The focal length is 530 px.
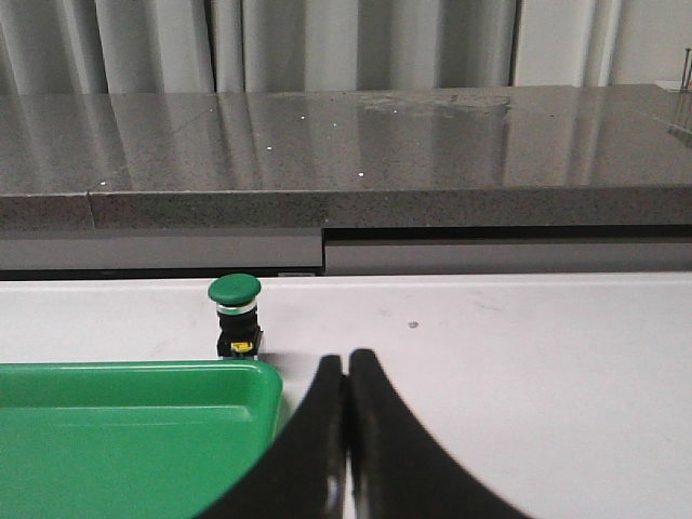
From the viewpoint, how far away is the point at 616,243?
21.57 inches

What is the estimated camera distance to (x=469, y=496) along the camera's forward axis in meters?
0.064

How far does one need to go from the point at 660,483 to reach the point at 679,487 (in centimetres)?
1.1

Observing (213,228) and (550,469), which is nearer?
(550,469)

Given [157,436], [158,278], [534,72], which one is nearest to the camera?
[157,436]

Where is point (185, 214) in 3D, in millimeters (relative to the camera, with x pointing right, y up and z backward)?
(-155, 32, -527)

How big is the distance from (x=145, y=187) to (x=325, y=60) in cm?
69.4

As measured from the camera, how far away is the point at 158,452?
349mm

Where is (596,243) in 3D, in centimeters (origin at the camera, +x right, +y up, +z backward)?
(26.0, 0.3, -54.8)

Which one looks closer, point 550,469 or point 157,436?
point 550,469

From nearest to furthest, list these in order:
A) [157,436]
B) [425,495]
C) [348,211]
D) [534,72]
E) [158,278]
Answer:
[425,495], [157,436], [348,211], [158,278], [534,72]

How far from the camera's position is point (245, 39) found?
1.073 m

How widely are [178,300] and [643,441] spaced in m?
0.409

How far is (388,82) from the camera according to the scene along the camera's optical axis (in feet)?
3.810

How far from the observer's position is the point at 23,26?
43.13 inches

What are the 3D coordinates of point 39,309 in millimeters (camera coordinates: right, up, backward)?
(-293, -61, -519)

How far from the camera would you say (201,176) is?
1.855 feet

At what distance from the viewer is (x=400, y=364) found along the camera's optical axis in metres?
0.428

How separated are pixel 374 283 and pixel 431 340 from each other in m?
0.110

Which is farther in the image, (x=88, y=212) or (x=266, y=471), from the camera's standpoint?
(x=88, y=212)

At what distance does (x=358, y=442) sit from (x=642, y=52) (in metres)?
1.192

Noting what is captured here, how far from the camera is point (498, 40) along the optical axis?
107.2 centimetres

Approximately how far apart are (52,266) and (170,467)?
323 mm
